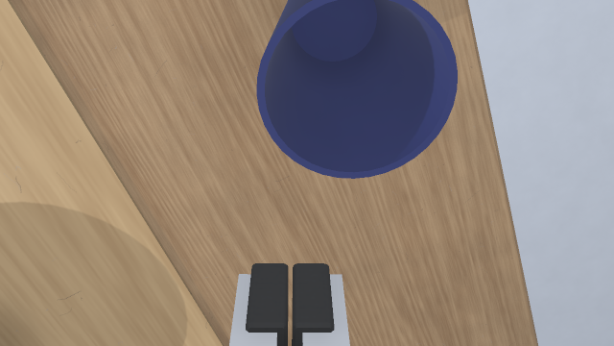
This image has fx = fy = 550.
<question>How far is the point at [392, 40] from me, looking through this camera in inches? No need to be exact.</question>
<answer>Roughly 11 inches.</answer>
<question>Let me know the depth of the cup at [356, 85]. Report lengths in inches. No need to be exact.</question>
<answer>Roughly 11 inches.</answer>
<question>is the camera less than 9 inches away from the point at [47, 324]</question>
<answer>No.</answer>
<question>what is distance of the point at [44, 301] to the camera
Report lengths in inches. No need to be exact.</question>
<answer>Roughly 15 inches.</answer>
